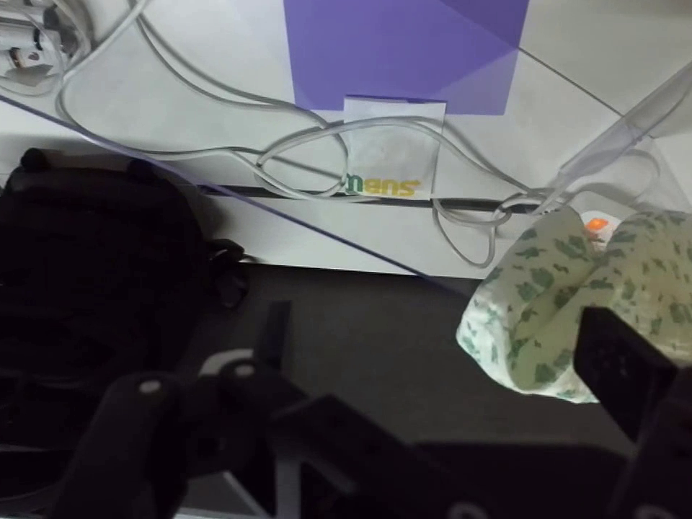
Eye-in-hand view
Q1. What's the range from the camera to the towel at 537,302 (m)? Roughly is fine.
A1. 0.28 m.

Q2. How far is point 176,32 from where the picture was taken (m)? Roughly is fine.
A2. 0.62 m.

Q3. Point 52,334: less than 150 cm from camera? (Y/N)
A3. Y.

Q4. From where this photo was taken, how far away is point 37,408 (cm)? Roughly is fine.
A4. 61 cm.

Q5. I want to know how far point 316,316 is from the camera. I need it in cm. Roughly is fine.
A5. 91 cm.

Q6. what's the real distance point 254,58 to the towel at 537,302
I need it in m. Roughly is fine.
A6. 0.49 m.

